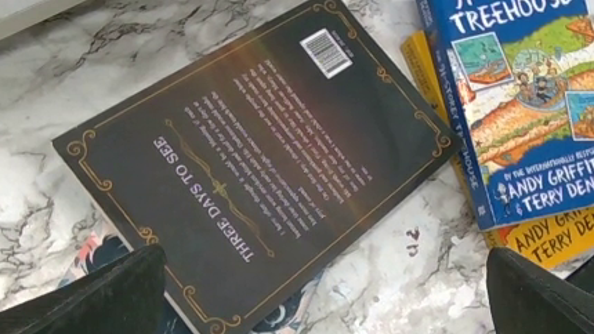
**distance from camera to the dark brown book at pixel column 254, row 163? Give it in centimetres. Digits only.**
32.3

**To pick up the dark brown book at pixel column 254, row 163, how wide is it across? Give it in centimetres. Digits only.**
14.4

